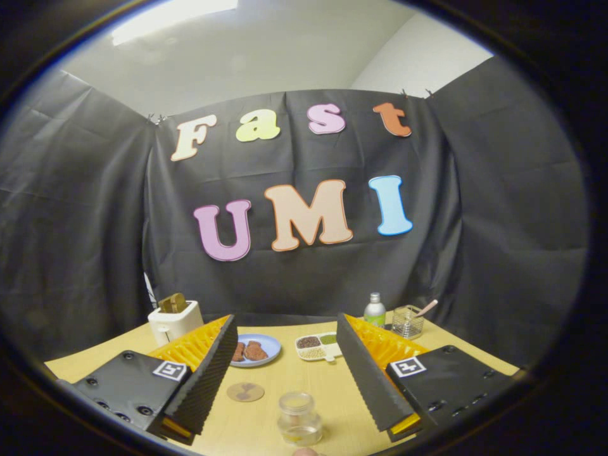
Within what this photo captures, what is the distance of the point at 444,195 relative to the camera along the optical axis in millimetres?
861

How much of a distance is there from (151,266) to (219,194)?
597 mm

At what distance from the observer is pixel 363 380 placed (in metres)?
0.068

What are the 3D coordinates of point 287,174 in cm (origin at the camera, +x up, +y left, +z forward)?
(28.0, 7.1, 91.4)

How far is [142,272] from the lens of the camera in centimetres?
83.6

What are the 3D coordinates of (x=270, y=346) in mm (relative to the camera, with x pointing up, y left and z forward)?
(-413, 96, 531)

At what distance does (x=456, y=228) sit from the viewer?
0.832 meters

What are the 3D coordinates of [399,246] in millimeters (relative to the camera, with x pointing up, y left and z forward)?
(-92, -435, 864)

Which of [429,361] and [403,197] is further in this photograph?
[403,197]

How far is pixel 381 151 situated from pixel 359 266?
0.649m

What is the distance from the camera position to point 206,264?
88.1cm

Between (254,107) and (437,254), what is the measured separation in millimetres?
1299

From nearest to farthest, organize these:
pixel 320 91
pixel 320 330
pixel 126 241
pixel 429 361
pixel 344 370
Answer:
pixel 429 361 < pixel 344 370 < pixel 320 330 < pixel 126 241 < pixel 320 91

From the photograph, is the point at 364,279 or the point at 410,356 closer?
the point at 410,356

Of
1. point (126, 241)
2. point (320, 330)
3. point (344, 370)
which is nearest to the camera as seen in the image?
point (344, 370)

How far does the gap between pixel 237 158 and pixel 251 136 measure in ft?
0.521

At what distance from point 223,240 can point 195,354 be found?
87.6 cm

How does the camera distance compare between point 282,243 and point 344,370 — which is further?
point 282,243

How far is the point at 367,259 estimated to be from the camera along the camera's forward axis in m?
0.869

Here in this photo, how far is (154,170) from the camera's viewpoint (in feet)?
3.028

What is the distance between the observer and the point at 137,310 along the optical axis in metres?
0.718

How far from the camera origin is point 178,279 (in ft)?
2.866

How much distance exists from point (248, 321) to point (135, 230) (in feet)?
2.658
